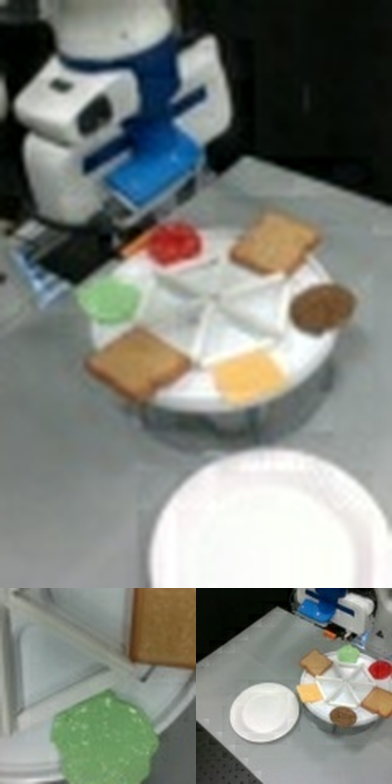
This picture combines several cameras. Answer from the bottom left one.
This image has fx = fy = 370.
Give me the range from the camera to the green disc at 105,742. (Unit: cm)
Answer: Roughly 25.2 cm from the viewpoint.
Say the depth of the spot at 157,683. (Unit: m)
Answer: Roughly 0.245 m from the viewpoint.
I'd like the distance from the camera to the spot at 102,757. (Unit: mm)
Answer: The depth is 255 mm.
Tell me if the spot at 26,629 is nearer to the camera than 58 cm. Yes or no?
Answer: Yes
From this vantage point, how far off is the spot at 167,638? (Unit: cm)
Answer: Roughly 21.5 cm.
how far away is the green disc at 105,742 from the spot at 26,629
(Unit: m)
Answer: Around 0.091 m, point to point.
